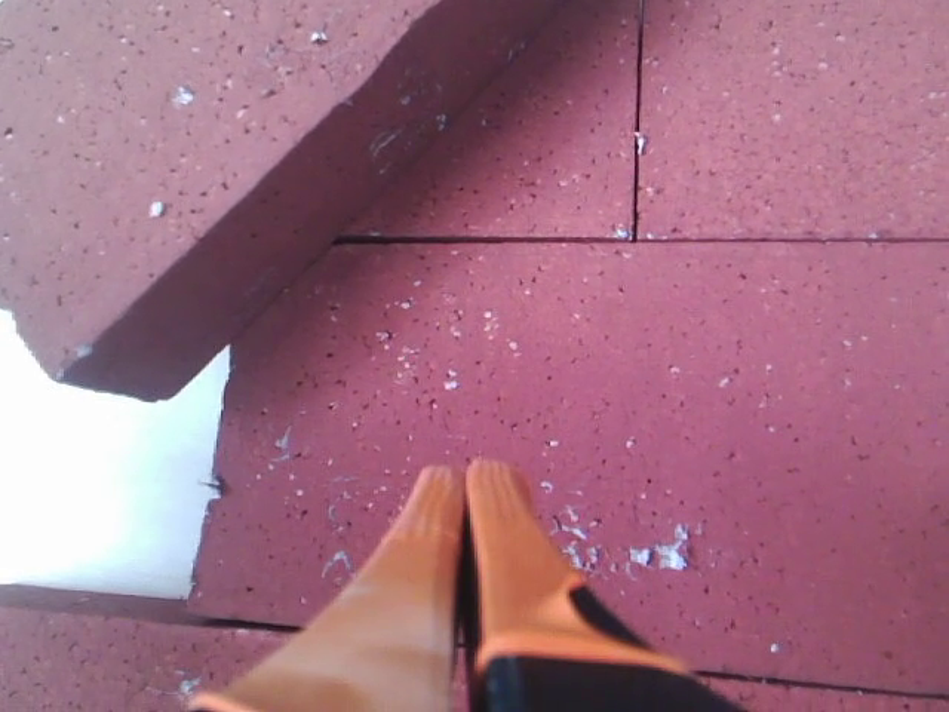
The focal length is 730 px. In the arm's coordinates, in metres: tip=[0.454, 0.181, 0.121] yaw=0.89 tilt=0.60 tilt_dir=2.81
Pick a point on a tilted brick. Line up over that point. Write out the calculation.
Tilted brick: at (194, 134)
Where the gripper would land: (538, 502)
Error right in the picture ~ -0.091 m
Error up in the picture ~ 0.100 m
Picture right, in the arm's axes = (cos(yaw), sin(yaw)) = (cos(0.89), sin(0.89)) = (0.629, 0.777)
Picture up, in the arm's axes = (-sin(yaw), cos(yaw)) = (-0.777, 0.629)
Move = error right * picture right + error up * picture up = -0.091 * (0.629, 0.777) + 0.100 * (-0.777, 0.629) = (-0.135, -0.008) m
Target = tip + move = (0.454, 0.181) + (-0.135, -0.008) = (0.319, 0.173) m
Distance to move = sqrt((-0.135)**2 + (-0.008)**2) = 0.135 m
Lined up already (within 0.02 m)? 0.135 >= 0.02, so no
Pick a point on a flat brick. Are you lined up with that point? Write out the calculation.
Flat brick: at (623, 386)
Where the gripper would land: (538, 502)
Error right in the picture ~ 0.026 m
Error up in the picture ~ 0.034 m
Picture right, in the arm's axes = (cos(yaw), sin(yaw)) = (cos(0.89), sin(0.89)) = (0.629, 0.777)
Picture up, in the arm's axes = (-sin(yaw), cos(yaw)) = (-0.777, 0.629)
Move = error right * picture right + error up * picture up = 0.026 * (0.629, 0.777) + 0.034 * (-0.777, 0.629) = (-0.010, 0.042) m
Target = tip + move = (0.454, 0.181) + (-0.010, 0.042) = (0.444, 0.223) m
Distance to move = sqrt((-0.010)**2 + 0.042**2) = 0.043 m
Lined up (within 0.02 m)? 0.043 >= 0.02, so no
